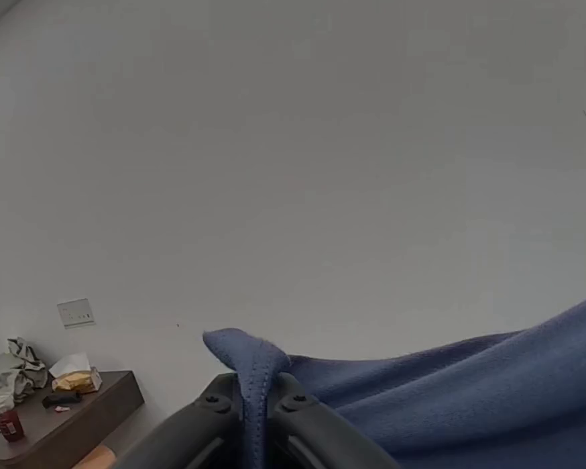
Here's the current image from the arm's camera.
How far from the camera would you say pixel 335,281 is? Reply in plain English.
It's roughly 41.3 inches from the lens.

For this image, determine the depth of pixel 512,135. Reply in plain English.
Close to 35.3 inches.

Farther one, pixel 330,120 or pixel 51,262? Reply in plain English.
Pixel 51,262 is the farther one.

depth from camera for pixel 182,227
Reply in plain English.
44.0 inches, roughly.

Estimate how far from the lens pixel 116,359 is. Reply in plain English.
Close to 49.3 inches.

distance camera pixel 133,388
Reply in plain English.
Looks like 47.9 inches.

